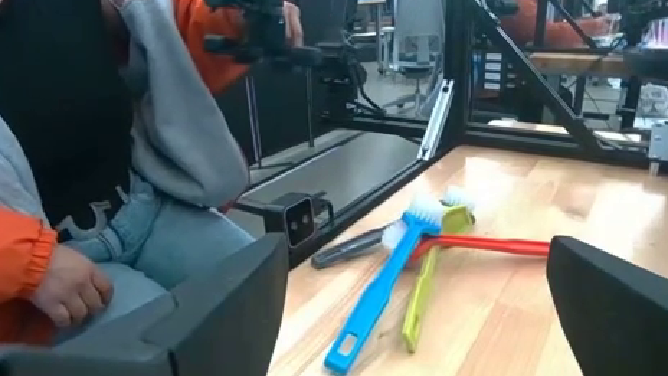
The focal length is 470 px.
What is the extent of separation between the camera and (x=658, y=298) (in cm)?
6.8

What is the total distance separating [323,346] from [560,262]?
0.287m

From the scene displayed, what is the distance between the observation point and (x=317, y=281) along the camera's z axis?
441 mm

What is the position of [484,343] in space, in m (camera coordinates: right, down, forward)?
(0.114, 0.117, 0.343)

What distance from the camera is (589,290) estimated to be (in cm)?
8.4

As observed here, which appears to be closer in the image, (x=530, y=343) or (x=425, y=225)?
(x=530, y=343)

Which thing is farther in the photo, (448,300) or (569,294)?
(448,300)

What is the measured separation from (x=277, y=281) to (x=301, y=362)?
0.269m

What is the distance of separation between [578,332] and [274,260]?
6.3 cm

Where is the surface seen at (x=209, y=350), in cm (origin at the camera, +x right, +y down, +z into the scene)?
(-1.8, 2.4, 7.1)

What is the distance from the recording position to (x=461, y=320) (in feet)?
1.212

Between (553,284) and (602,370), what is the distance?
22mm

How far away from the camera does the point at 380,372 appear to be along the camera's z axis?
0.328 m

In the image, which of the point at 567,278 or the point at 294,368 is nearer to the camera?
the point at 567,278

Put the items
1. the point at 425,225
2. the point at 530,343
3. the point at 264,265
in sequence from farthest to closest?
the point at 425,225, the point at 530,343, the point at 264,265

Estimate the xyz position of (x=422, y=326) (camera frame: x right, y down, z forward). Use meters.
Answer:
(0.072, 0.111, 0.369)

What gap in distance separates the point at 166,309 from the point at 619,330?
0.074m

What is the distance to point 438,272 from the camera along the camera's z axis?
0.436 metres

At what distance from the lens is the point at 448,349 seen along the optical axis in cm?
34.2

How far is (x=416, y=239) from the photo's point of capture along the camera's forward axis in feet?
1.417

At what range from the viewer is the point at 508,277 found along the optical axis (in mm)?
417

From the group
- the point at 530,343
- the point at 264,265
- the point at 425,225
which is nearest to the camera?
the point at 264,265

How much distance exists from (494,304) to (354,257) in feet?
0.484
